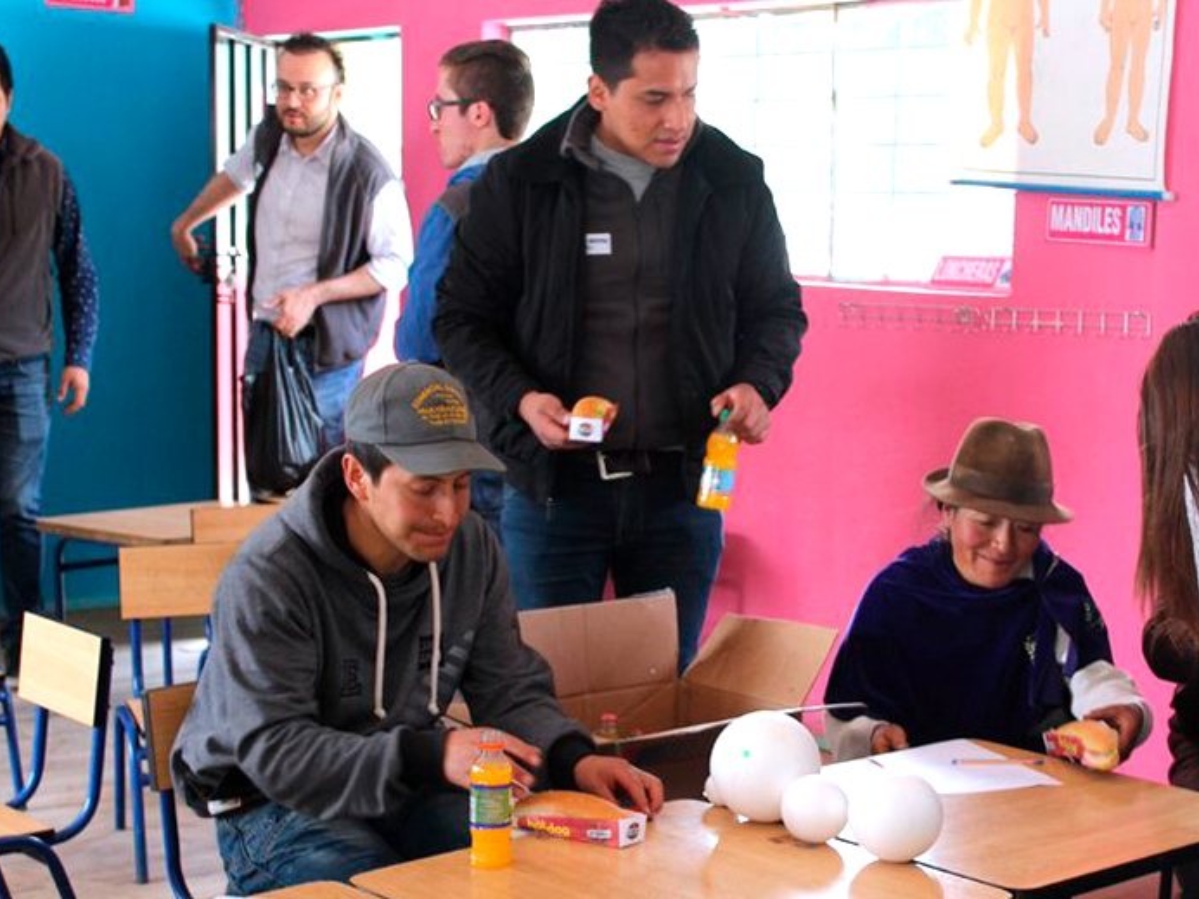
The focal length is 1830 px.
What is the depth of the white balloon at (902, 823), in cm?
233.2
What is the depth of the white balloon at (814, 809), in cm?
240.6
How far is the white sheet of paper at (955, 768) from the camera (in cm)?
281.2
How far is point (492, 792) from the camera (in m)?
2.275
